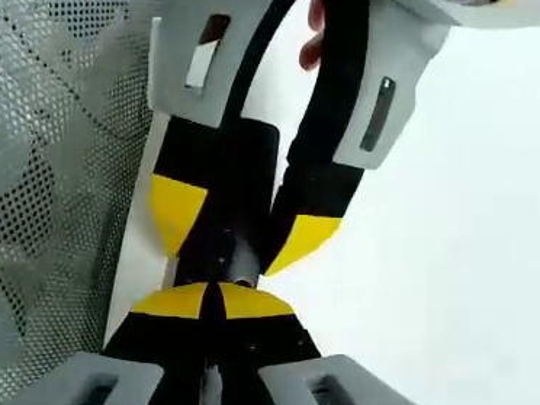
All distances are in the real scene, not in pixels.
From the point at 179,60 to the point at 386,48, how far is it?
66 millimetres

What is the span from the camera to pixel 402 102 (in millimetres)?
97

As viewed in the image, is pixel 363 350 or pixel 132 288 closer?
pixel 132 288

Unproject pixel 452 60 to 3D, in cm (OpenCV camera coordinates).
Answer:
(19.7, -13.2, 25.2)

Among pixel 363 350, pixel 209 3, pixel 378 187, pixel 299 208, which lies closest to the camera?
pixel 209 3

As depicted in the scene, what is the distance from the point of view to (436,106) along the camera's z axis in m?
0.222

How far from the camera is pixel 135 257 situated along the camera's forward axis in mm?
137

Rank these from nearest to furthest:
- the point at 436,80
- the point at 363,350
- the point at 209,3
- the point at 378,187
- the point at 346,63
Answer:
the point at 209,3, the point at 346,63, the point at 363,350, the point at 378,187, the point at 436,80

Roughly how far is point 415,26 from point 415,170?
134mm

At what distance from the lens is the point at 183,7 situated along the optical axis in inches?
2.71

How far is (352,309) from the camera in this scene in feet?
0.535

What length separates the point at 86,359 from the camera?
0.056 metres

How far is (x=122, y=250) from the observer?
135 millimetres

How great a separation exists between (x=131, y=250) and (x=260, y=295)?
0.072m

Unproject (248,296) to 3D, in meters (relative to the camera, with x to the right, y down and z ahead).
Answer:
(-0.006, 0.033, 0.103)

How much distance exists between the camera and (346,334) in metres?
0.159

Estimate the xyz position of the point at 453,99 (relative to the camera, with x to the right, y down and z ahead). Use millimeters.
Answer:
(174, -83, 234)

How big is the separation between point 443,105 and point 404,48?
18.0 centimetres

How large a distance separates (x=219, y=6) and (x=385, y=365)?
20.1cm

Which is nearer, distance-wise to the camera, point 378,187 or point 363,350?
point 363,350

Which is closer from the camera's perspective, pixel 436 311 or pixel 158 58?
pixel 158 58

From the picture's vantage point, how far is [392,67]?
0.089 m

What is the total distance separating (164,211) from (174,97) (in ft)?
0.146
